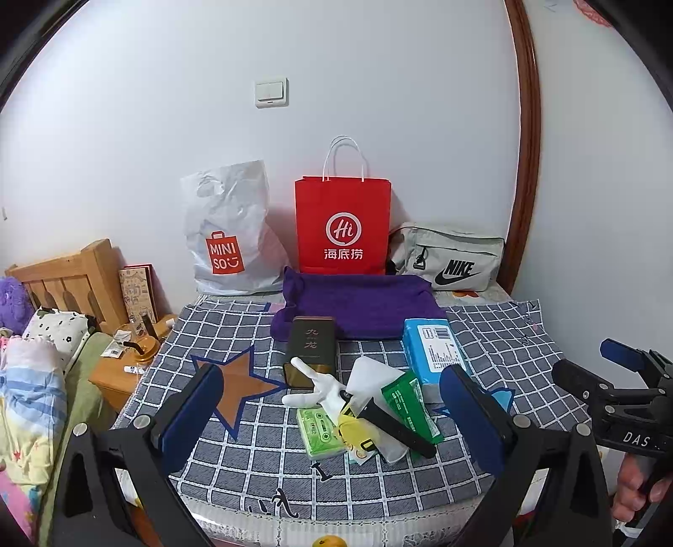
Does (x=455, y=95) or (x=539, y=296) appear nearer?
(x=455, y=95)

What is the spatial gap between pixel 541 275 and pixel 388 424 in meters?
0.732

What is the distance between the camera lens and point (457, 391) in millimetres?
90

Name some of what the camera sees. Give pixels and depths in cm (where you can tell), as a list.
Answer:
- wooden headboard (67, 274)
- dark rectangular tin (311, 345): 40.3 cm
- black bar (396, 429): 28.9 cm
- V-sign (316, 389): 35.3 cm
- light green tissue packet (320, 429): 30.4 cm
- white plastic Miniso bag (229, 236): 52.1 cm

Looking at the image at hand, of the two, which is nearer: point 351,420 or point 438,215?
point 351,420

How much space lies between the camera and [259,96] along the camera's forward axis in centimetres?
52.3

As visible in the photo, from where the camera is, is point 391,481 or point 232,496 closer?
point 232,496

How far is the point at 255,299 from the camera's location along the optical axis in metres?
0.618

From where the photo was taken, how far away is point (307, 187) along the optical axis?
563 millimetres

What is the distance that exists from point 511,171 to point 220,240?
0.899 meters

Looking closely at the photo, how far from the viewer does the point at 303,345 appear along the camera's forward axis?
401mm

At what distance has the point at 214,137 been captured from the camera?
0.577m

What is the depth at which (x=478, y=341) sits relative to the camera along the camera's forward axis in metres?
0.479

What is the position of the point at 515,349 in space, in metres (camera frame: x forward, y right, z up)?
(0.449, 0.398, -0.124)

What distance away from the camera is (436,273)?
649 millimetres

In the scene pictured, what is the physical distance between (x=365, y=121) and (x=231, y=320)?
608mm

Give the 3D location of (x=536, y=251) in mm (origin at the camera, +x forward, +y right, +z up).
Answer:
(652, 676, 135)

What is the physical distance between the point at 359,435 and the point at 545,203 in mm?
846
